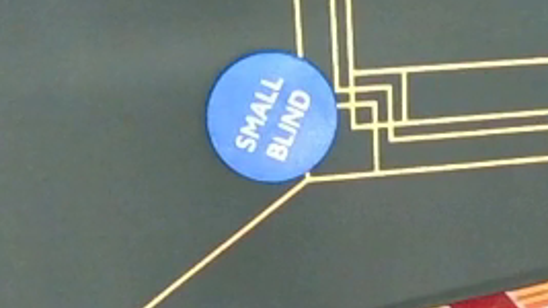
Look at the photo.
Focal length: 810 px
gripper opening for the blue disc at pixel [271, 109] (centimetres): 5
the blue disc at pixel [271, 109] depth value (centimetres): 30
